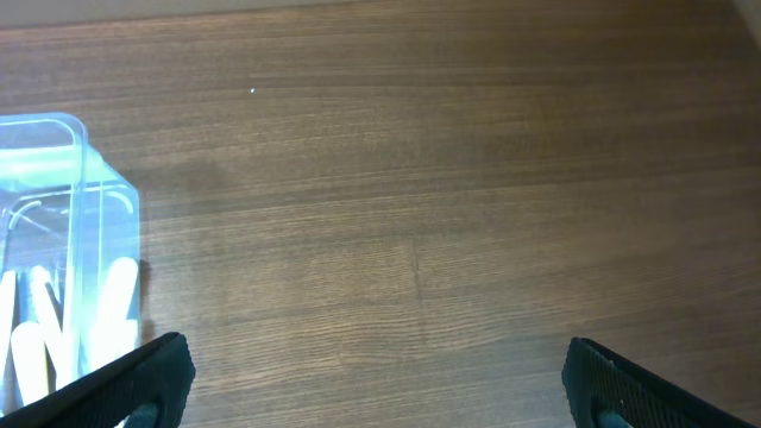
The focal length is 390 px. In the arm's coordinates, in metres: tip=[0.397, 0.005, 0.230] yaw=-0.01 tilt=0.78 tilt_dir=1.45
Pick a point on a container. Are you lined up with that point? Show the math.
Container: pixel (83, 225)
Spot straight below the gripper: (346, 351)
Error right in the image: about -0.175 m
Error up in the image: about 0.074 m
Image right, in the arm's axes = (cos(yaw), sin(yaw)) = (cos(-0.01), sin(-0.01)) = (1.000, -0.010)
Image up, in the arm's axes = (-sin(yaw), cos(yaw)) = (0.010, 1.000)
Move = error right * image right + error up * image up = -0.175 * (1.000, -0.010) + 0.074 * (0.010, 1.000) = (-0.174, 0.076) m
New position = tip + move = (0.397, 0.005) + (-0.174, 0.076) = (0.223, 0.081) m
Distance to move = sqrt((-0.174)^2 + 0.076^2) = 0.190 m
Lined up (within 0.02 m)? 0.190 >= 0.02, so no
